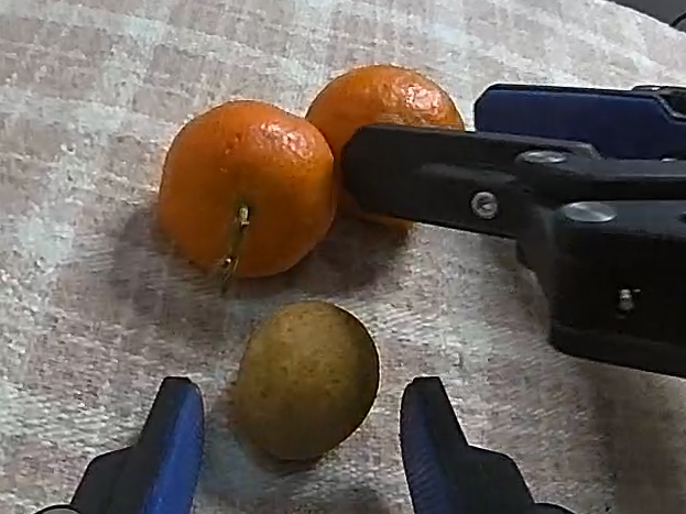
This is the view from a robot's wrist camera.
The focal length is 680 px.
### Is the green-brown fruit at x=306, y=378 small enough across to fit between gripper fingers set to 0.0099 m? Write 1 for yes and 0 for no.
0

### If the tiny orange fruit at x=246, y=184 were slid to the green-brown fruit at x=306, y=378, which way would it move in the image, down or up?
Down.

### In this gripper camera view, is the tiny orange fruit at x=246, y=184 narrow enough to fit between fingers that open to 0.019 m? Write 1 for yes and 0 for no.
0

